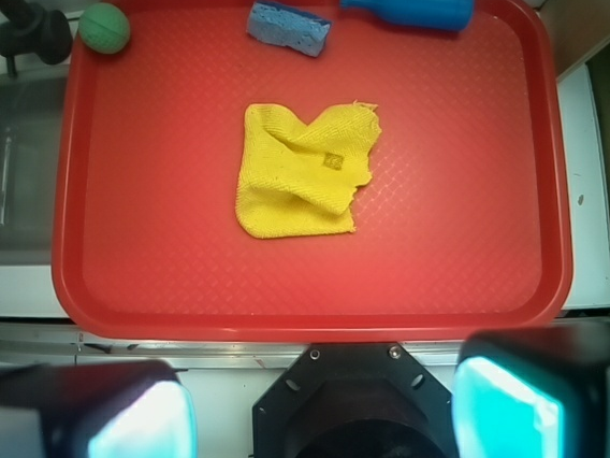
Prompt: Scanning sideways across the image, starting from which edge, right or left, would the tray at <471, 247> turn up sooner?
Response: Right

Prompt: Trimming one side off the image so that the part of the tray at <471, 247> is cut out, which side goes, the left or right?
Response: Right

